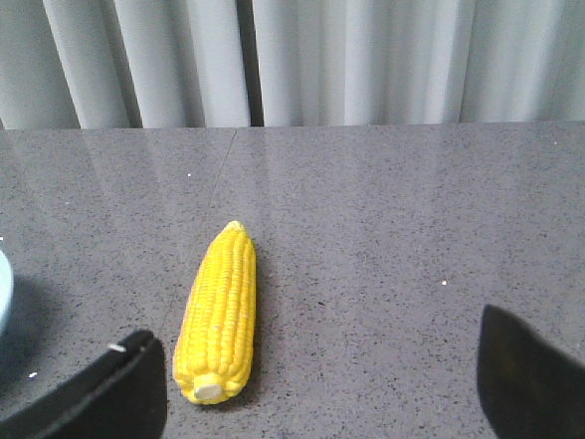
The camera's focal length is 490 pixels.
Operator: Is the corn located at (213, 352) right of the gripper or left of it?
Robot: left
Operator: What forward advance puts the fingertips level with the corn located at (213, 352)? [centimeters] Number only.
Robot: 15.4
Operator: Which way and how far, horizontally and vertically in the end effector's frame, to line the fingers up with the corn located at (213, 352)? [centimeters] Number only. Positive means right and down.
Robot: [-6.6, 10.5]
